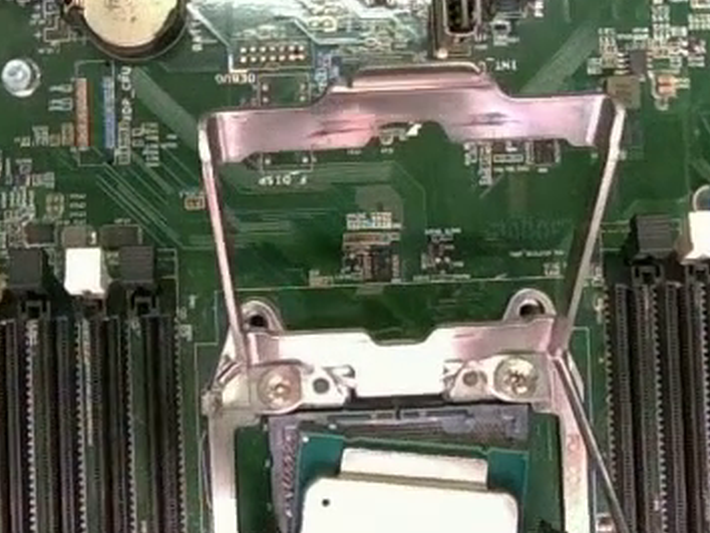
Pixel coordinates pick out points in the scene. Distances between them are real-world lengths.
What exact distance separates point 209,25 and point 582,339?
10.0cm

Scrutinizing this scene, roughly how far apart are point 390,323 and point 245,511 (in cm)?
4.8

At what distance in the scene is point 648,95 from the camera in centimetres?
16.4

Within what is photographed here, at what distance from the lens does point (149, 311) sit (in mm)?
150

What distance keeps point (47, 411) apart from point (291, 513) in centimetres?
5.2

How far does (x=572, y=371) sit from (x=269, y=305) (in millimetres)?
62

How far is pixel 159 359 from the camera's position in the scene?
6.28 inches

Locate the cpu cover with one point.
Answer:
(219, 251)

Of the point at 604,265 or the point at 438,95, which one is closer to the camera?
the point at 438,95

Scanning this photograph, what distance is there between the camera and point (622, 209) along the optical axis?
0.538 ft

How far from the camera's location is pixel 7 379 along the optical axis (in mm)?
157

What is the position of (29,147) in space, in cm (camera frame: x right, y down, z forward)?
(-6.7, -2.4, 16.0)

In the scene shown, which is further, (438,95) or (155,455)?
(155,455)

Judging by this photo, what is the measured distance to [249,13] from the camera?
0.527 ft

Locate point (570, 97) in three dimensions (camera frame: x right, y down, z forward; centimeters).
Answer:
(3.1, -2.4, 11.2)

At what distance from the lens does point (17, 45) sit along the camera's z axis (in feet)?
0.52

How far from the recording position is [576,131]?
11.4cm

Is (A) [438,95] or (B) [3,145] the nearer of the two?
(A) [438,95]
